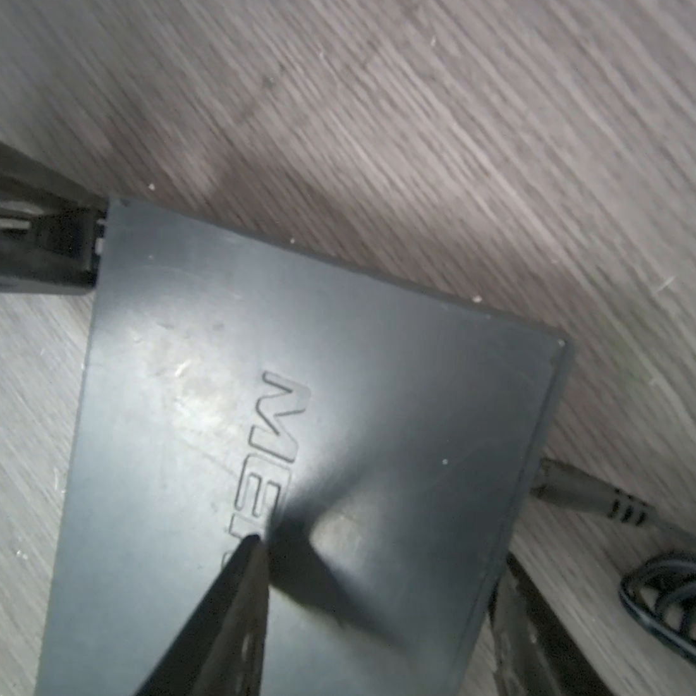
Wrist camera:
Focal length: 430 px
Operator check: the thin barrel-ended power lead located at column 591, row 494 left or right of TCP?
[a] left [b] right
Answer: b
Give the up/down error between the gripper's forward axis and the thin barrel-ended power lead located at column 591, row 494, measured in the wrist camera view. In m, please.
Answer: 0.014 m up.
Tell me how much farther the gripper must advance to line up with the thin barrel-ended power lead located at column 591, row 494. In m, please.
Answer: 0.006 m.
